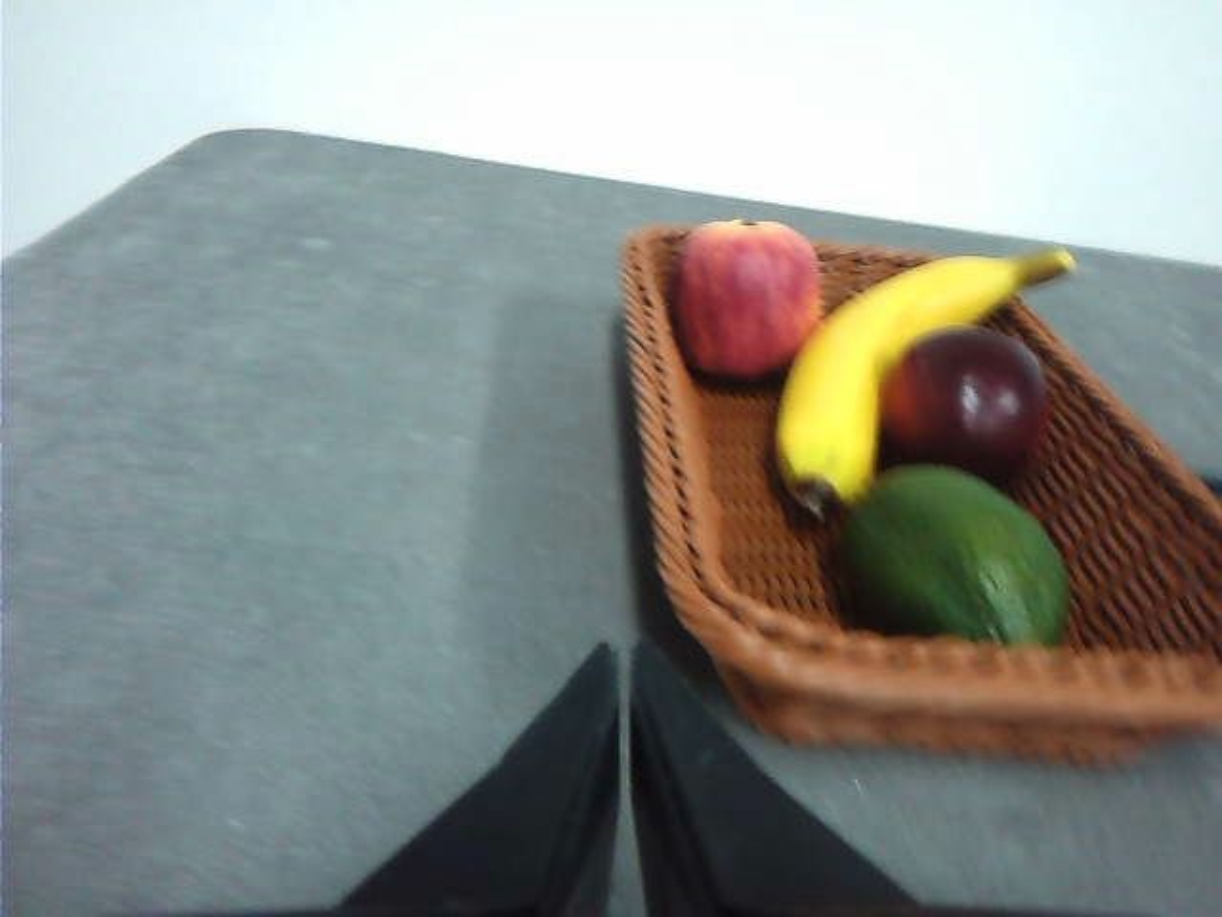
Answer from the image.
the avocado is the destination; in depth from the camera, the red apple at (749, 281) goes closer
The red apple is the target; the vertical direction the wicker basket at (1135, 524) needs to travel in the image is up.
The wicker basket at (1135, 524) is placed, relative to the banana, to the right in this shot.
